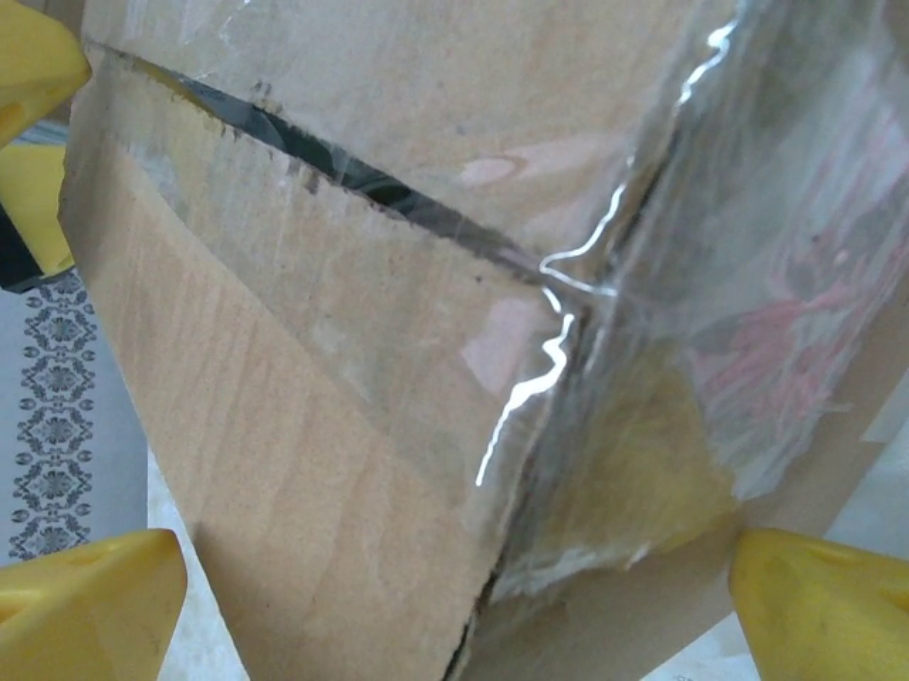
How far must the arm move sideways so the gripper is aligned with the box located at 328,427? About 17 millimeters to the left, I think.
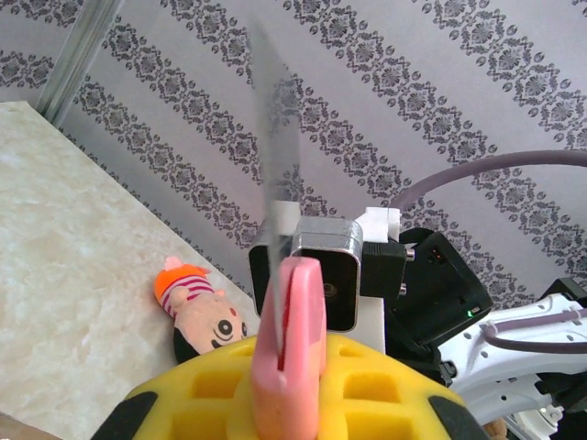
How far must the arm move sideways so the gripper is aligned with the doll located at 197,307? About 128 millimeters to the left, I think.
